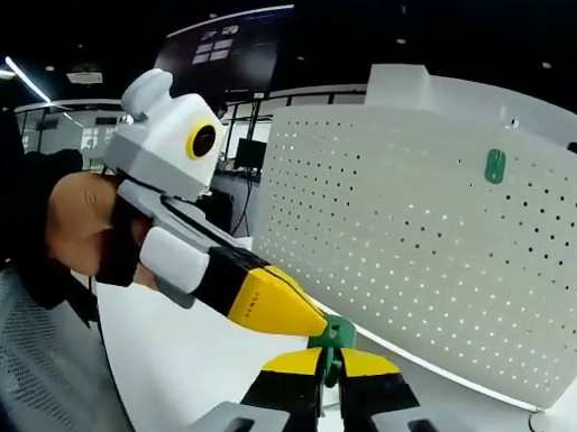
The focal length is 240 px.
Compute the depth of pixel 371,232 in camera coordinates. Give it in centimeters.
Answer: 34.5
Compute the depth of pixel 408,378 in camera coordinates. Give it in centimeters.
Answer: 24.9
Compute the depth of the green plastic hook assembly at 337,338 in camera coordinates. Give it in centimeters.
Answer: 10.8
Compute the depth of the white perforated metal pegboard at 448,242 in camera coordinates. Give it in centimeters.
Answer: 25.7
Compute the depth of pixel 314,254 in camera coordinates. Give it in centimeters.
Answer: 43.1
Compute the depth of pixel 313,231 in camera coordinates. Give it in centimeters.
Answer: 43.1
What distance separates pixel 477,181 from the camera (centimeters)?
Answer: 22.5
